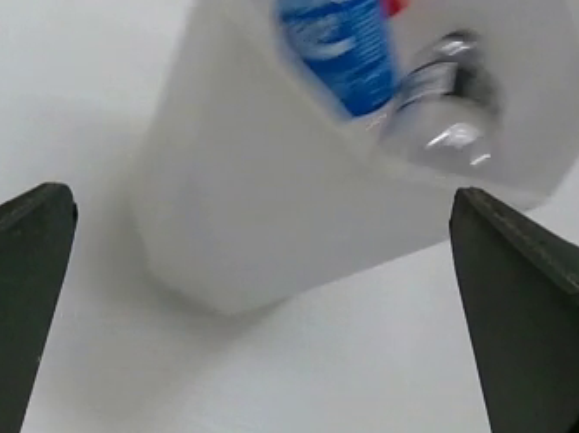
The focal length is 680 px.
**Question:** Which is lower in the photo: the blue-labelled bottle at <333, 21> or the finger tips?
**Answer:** In the photo, the finger tips appear lower than the blue-labelled bottle at <333, 21>.

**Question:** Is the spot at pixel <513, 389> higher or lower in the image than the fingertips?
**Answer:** The spot at pixel <513, 389> is lower in the image.

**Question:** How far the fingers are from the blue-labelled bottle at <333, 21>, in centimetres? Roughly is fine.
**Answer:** Close to 23 centimetres.

